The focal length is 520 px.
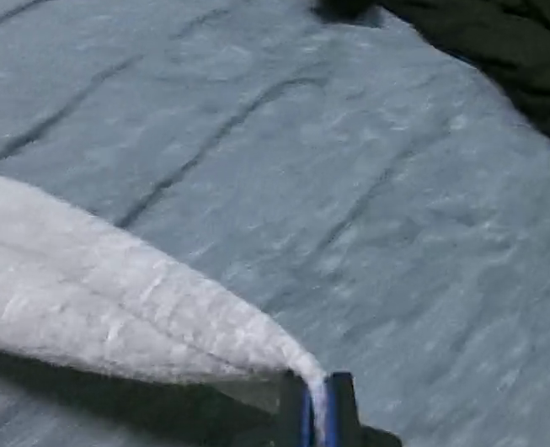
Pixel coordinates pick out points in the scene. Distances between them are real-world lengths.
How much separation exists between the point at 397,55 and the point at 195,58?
16.9 cm

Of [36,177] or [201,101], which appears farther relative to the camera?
[201,101]

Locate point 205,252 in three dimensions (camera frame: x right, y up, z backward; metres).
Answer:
(-0.042, -0.017, -0.311)

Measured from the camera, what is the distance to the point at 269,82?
0.386 metres

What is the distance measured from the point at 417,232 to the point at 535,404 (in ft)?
0.449

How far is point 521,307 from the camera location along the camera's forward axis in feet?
1.032

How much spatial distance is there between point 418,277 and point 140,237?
17.4 cm

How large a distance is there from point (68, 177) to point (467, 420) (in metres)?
0.293

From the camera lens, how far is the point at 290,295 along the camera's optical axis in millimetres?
305

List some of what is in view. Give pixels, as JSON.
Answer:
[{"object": "grey garment", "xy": [20, 252]}]

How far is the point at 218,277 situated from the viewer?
0.997ft

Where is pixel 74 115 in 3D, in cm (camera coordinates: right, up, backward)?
(-14.5, 7.9, -35.2)

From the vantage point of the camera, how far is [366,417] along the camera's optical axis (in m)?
0.272

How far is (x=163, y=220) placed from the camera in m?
0.318

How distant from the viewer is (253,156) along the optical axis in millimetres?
351

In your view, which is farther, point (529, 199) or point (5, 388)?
point (529, 199)

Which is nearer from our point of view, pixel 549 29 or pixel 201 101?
pixel 201 101

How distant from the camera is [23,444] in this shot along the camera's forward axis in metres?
0.247
